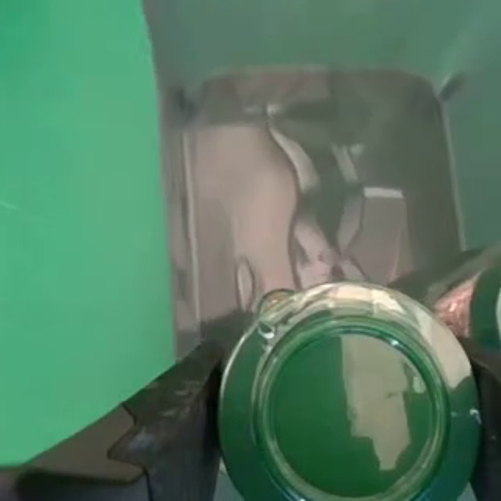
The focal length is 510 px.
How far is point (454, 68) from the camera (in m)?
0.23
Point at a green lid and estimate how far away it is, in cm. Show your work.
Location: (349, 432)
Endpoints: (219, 418), (475, 418)
Apparent size = 475 - 219 = 256 px
Physical size ≈ 4.2 cm
Distance from the camera = focal length · physical size / apparent size = 510 · 4.2 / 256 = 8.4 cm
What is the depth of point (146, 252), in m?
0.22
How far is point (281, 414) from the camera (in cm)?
8.3
